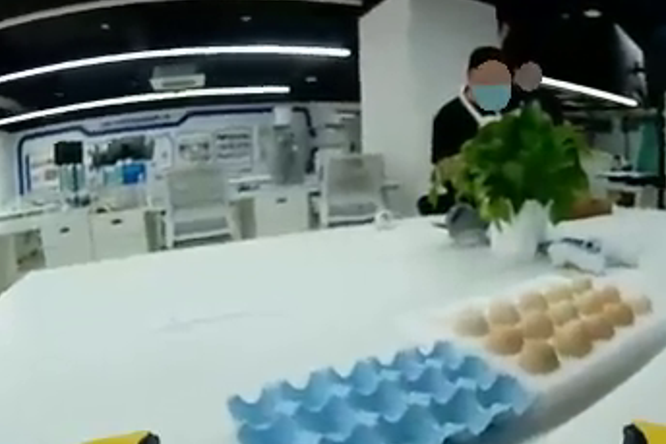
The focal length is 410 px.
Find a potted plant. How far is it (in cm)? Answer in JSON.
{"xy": [519, 173], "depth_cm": 79.9}
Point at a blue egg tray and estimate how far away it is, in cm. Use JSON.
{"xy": [318, 435], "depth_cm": 28.0}
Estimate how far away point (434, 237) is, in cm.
111.7
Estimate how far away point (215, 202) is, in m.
2.603
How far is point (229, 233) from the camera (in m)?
2.668
